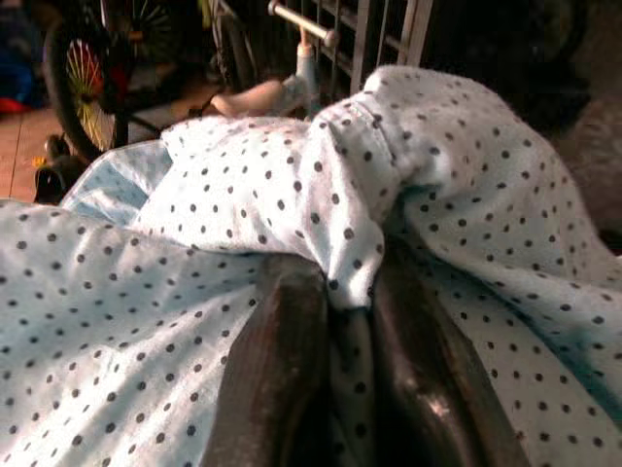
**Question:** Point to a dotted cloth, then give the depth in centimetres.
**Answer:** <292, 194>, 7.9 cm

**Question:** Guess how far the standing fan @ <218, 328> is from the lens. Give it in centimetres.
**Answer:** I can't tell, because I don't see any standing fan.

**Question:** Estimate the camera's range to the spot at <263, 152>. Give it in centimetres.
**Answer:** about 9.2 cm

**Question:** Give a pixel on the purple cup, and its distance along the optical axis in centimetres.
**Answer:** The camera can't see the purple cup from here.

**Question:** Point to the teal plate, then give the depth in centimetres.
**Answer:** I can't spot any teal plate.

